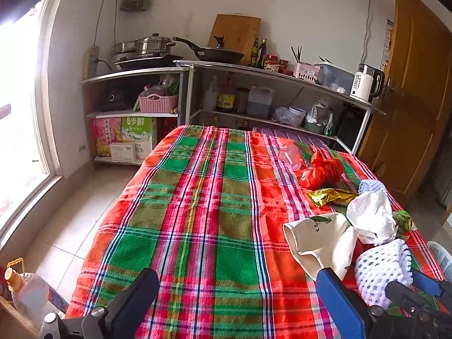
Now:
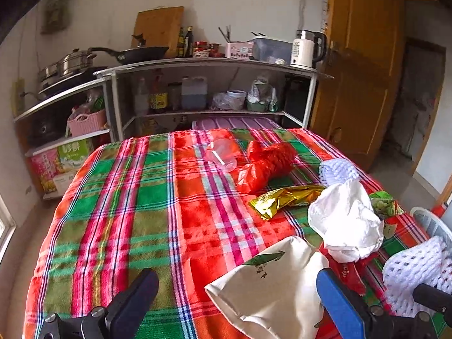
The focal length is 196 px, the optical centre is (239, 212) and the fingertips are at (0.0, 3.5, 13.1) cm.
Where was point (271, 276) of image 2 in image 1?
[321, 232]
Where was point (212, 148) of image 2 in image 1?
[285, 150]
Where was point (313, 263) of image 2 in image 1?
[347, 233]
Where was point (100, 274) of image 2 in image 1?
[195, 208]
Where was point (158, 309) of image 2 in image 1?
[240, 239]
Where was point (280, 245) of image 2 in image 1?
[329, 215]
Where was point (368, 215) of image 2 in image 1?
[388, 217]
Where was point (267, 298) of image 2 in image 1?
[318, 244]
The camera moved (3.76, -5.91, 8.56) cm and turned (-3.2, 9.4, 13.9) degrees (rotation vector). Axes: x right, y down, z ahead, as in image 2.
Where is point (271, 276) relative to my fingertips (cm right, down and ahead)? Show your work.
Match in image 1: (321, 232)
Lens distortion: small
Corrected for the turn = (321, 232) rotated by (3.2, -9.4, -13.9) degrees = (286, 205)
Disparity in y = 205 − 276 = -71 px
Pixels from centre = 205 − 212 = -7 px
Depth = (focal length × move down − pixels from centre × move ahead) / disparity = (196 × (-5.91) − (-7) × 8.56) / (-71) = (-1158.36 − (-59.92)) / (-71) = -1098.44 / (-71) = 15.5 cm
Right of the camera ≈ 2.7 cm
Down from the camera ≈ 5.3 cm
Offset = (right, down, depth) − fingertips = (2.7, 5.3, 15.5) − (0.0, 3.5, 13.1) = (2.7, 1.8, 2.4) cm
Would the fingertips close on that exact spot? no
